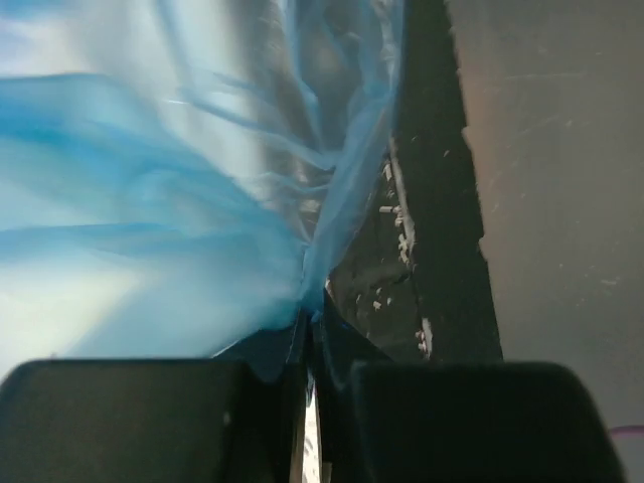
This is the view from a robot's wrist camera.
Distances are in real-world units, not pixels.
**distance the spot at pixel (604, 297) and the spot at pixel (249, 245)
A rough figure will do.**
roughly 11 inches

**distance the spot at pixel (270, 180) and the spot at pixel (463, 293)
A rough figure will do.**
roughly 7 inches

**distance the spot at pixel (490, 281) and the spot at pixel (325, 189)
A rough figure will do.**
roughly 6 inches

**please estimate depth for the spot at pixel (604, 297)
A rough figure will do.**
roughly 12 inches

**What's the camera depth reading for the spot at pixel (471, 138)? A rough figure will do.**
roughly 11 inches

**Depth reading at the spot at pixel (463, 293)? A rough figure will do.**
roughly 12 inches

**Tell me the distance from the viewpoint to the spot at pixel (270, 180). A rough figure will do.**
roughly 11 inches

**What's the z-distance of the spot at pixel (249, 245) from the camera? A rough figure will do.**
roughly 11 inches

